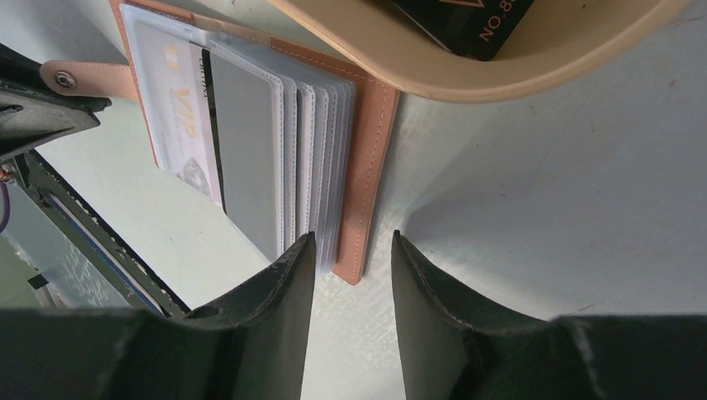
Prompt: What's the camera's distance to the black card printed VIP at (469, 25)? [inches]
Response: It's 3.3 inches away.

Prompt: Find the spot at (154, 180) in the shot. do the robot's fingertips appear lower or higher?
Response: In the shot, the robot's fingertips appear lower than the spot at (154, 180).

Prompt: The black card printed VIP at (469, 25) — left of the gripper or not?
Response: no

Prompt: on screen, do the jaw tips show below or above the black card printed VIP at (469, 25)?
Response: The jaw tips appear below the black card printed VIP at (469, 25) in the frame.

